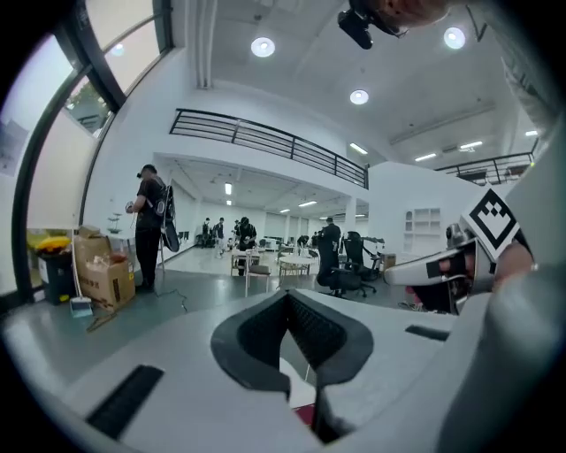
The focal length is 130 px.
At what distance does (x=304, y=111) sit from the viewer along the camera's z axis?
3544 millimetres

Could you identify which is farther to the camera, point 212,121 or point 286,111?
point 286,111

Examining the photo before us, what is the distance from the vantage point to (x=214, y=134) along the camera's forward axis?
2.641 m

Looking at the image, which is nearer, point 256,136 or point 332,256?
point 332,256

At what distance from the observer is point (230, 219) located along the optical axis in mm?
6775

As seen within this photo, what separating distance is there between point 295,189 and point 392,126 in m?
5.409

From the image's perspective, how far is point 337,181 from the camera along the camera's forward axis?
374.9 cm

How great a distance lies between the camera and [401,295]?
6.279 feet

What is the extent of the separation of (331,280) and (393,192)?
3.739 m

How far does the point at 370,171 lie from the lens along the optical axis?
4317 mm

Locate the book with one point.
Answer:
(306,414)

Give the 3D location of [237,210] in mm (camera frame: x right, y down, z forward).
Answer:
(-2477, -796, 6873)

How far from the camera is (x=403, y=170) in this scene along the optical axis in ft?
10.255

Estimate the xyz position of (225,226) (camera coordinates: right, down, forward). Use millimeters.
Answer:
(-3075, 102, 6753)

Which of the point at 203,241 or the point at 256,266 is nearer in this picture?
the point at 256,266

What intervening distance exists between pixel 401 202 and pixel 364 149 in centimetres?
361.7

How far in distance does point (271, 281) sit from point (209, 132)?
3.697 meters

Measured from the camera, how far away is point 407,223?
115.37 inches
